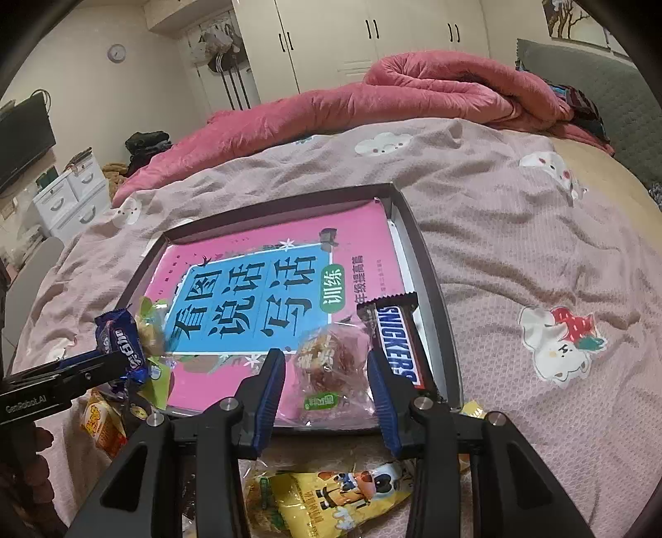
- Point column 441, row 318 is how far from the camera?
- approximately 13.7 centimeters
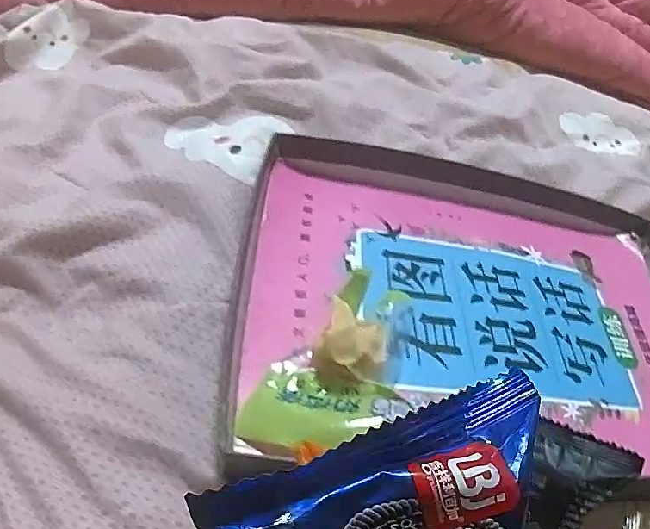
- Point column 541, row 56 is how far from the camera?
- approximately 70.4 centimeters
